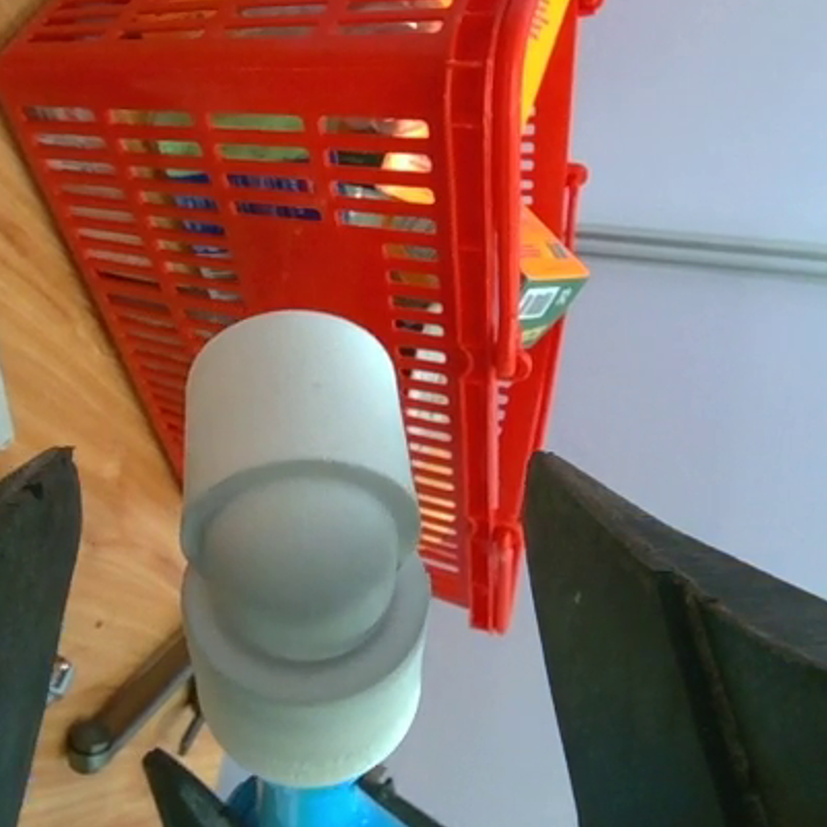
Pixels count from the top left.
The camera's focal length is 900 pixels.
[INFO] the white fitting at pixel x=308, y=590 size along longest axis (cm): 7
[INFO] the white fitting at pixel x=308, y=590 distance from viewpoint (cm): 11
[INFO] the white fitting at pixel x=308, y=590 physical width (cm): 3
